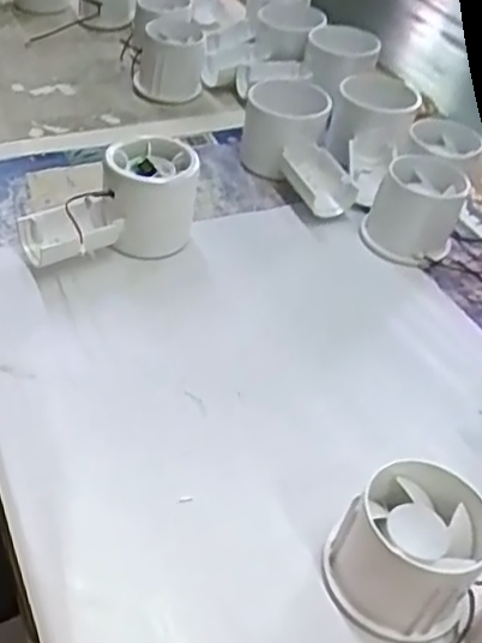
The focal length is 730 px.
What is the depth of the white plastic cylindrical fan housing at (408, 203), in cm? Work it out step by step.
Endpoints: (433, 157), (396, 262)
True span ≈ 7.3 cm
Apparent span = √((433 − 396)² + (262 − 157)²) = 111 px
Distance from the camera = focal length × true span / apparent span = 730 × 7.3 / 111 = 48.0 cm
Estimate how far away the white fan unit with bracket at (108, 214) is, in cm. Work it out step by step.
Endpoints: (17, 219), (194, 206)
True span ≈ 10.9 cm
Apparent span = √((194 − 17)² + (219 − 206)²) = 177 px
Distance from the camera = focal length × true span / apparent span = 730 × 10.9 / 177 = 45.0 cm
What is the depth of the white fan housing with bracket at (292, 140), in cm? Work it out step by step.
Endpoints: (313, 82), (313, 214)
True span ≈ 9.4 cm
Apparent span = 214 − 82 = 132 px
Distance from the camera = focal length × true span / apparent span = 730 × 9.4 / 132 = 52.0 cm
